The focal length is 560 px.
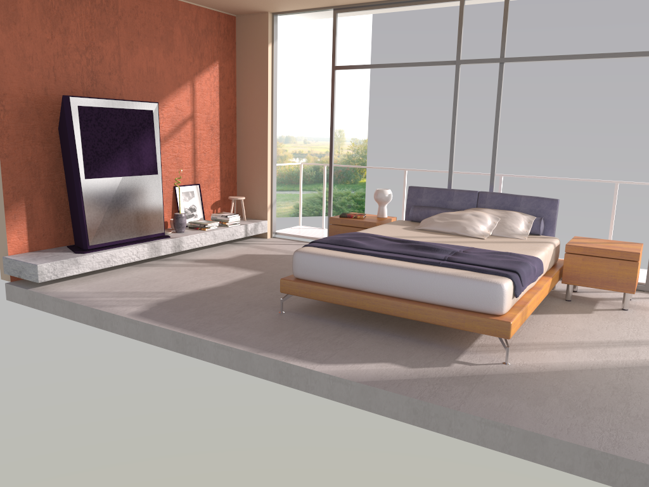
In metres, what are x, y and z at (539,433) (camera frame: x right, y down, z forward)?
(1.15, 1.02, 3.02)

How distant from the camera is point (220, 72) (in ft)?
25.8

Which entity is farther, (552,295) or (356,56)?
(356,56)

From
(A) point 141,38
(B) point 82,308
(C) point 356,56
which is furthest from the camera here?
(C) point 356,56

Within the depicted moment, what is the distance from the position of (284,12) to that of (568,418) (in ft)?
21.0

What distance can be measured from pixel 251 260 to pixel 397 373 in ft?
11.5

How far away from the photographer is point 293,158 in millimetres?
25578

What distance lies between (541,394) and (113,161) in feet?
15.7

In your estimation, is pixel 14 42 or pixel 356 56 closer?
pixel 14 42

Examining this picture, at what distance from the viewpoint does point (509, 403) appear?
3344 millimetres

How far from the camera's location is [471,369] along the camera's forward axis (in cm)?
382

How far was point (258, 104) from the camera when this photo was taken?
802cm

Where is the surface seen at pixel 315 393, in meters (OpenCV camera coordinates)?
(-0.06, 1.00, 3.77)

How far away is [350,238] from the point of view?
5.24m

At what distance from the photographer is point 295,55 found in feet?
81.1

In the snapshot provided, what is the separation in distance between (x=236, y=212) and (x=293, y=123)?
17449 mm

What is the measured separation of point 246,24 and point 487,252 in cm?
512

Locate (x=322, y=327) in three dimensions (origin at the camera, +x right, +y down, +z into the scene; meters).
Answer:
(-0.02, 0.68, 4.57)

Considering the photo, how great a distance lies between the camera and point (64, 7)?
581cm

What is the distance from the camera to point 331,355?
400 cm

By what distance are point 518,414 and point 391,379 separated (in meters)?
0.80

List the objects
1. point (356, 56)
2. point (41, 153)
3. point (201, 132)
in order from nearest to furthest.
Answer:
point (41, 153) → point (201, 132) → point (356, 56)
